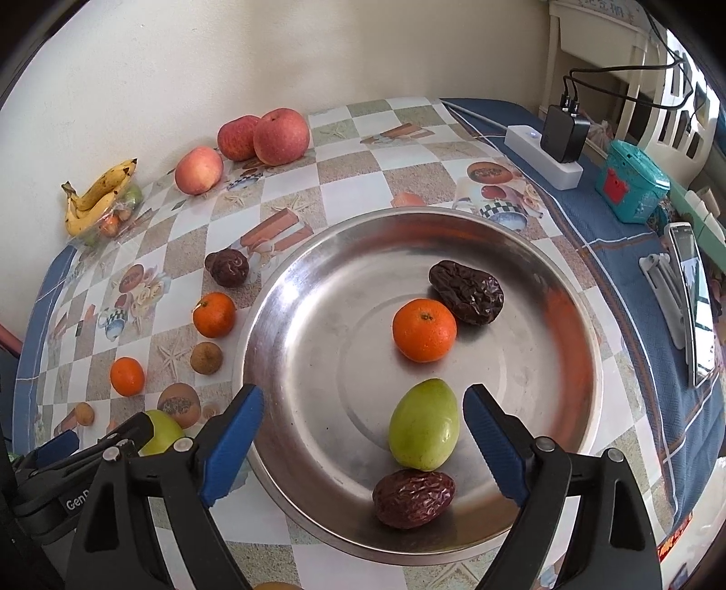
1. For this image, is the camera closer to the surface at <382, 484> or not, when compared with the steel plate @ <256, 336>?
yep
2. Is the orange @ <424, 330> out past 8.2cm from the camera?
yep
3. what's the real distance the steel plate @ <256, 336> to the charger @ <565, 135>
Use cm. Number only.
35.8
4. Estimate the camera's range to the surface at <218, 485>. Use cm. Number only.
6.1
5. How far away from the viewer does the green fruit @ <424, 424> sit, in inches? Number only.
5.0
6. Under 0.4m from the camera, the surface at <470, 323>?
yep
